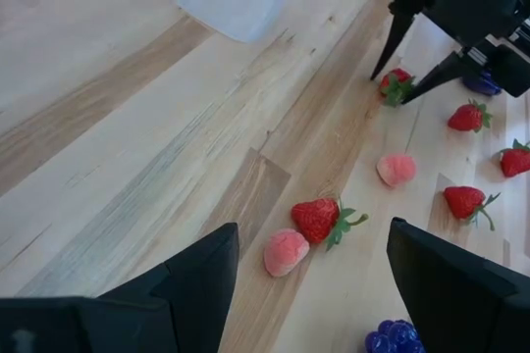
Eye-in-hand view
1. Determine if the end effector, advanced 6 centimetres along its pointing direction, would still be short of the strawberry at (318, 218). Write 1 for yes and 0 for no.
1
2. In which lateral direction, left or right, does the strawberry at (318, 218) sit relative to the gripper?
Pretty sure it's right.
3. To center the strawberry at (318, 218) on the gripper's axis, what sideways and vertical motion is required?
Go 1.5 centimetres to the right and 4.6 centimetres down.
